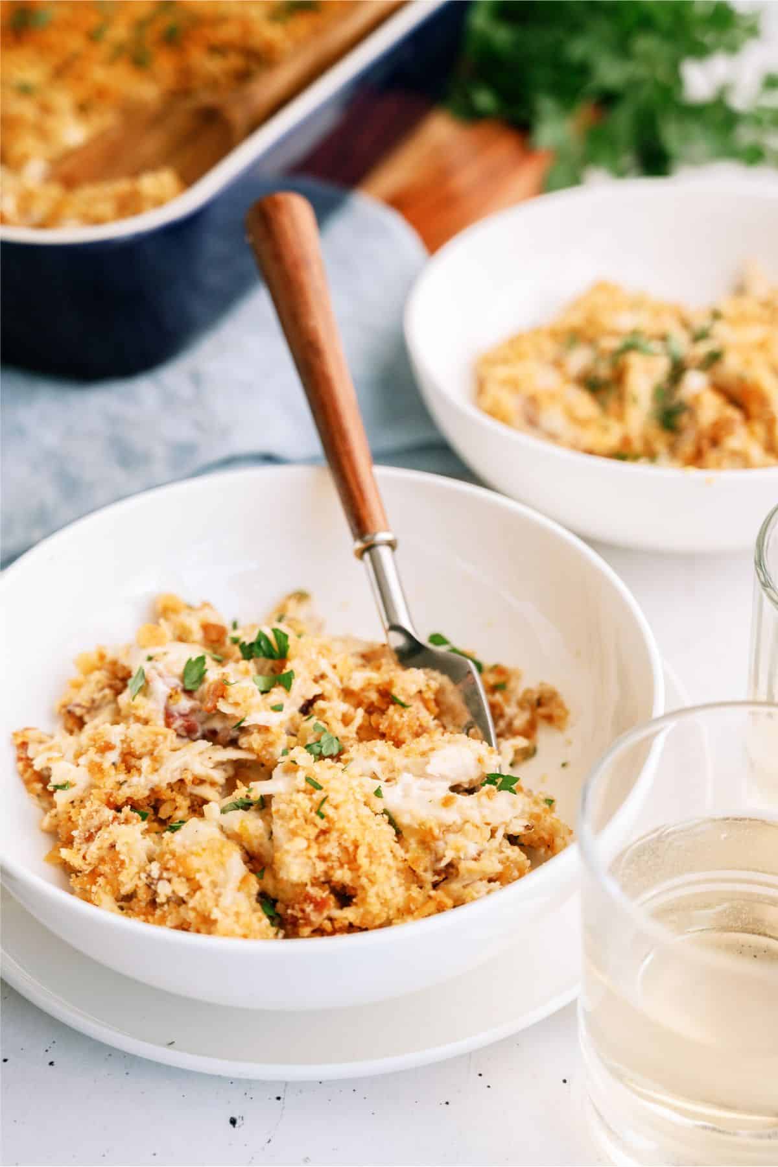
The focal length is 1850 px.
The camera sees the fork at a depth of 0.514 m.
